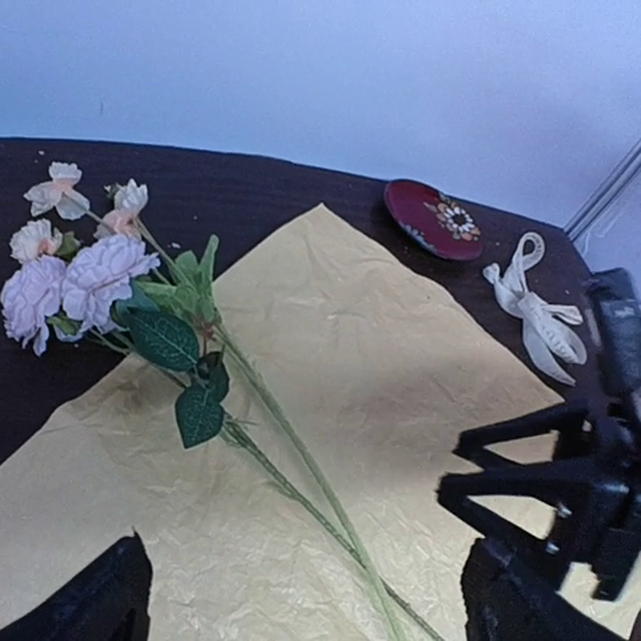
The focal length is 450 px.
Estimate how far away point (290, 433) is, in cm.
33.6
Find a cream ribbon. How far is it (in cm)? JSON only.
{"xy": [548, 339], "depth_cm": 49.7}
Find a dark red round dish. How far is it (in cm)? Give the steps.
Position in the image: (438, 223)
Endpoints: (387, 185), (480, 255)
Size in pixels = sqrt((480 - 387)**2 + (255 - 185)**2) = 116 px
Physical size ~ 15.6 cm
Distance = focal length * physical size / size in pixels = 450 * 15.6 / 116 = 60.5 cm
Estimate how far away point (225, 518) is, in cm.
28.1
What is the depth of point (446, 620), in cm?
28.4
